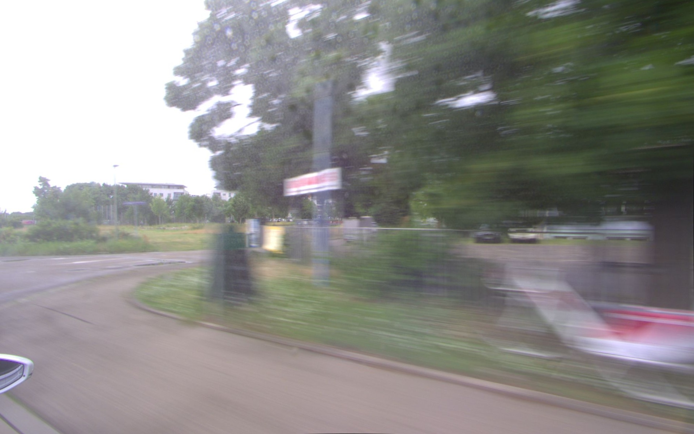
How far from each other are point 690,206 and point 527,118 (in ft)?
6.74

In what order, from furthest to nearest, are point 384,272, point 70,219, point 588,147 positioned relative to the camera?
point 70,219
point 384,272
point 588,147

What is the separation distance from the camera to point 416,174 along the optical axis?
5.50 metres

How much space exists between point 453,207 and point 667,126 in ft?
7.02

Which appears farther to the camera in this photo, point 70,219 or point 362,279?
point 70,219

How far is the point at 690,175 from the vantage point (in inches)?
140

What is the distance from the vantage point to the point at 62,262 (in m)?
14.9

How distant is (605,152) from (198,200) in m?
62.8

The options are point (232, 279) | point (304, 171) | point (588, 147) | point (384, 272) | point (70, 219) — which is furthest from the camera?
point (70, 219)

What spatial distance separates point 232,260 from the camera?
16.3 ft

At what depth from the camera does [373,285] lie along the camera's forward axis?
5638mm

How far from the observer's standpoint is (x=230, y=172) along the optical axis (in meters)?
12.5

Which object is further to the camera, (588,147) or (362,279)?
(362,279)

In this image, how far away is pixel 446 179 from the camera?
5.40 m

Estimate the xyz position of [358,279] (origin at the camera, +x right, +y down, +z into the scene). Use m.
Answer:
(0.17, 0.86, 5.71)

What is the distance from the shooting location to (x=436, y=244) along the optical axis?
586 centimetres

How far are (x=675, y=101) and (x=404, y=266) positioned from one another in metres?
4.60

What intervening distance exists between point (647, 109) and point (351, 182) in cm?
749

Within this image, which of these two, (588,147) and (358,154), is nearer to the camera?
(588,147)

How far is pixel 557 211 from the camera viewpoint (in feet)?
15.0

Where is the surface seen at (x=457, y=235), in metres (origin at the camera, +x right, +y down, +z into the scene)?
(1.56, 0.16, 5.01)

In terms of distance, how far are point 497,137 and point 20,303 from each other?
8920 mm

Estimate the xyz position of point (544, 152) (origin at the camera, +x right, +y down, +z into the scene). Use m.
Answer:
(1.77, -0.61, 3.18)
